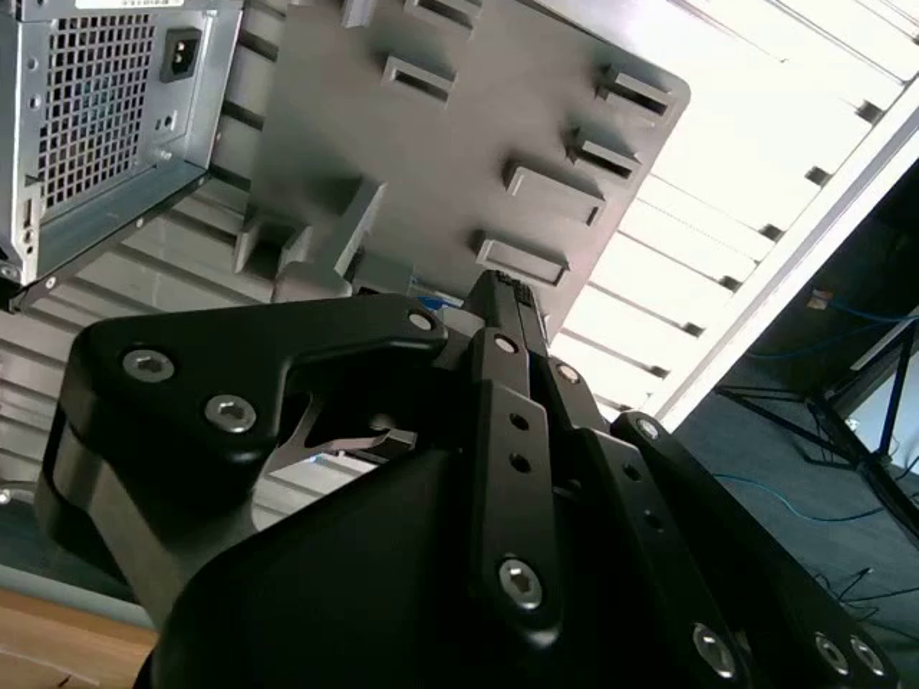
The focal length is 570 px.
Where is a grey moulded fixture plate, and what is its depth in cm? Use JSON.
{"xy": [506, 125], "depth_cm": 31.9}
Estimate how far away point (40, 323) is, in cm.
40.8
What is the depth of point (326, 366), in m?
0.097
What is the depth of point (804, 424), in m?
1.398
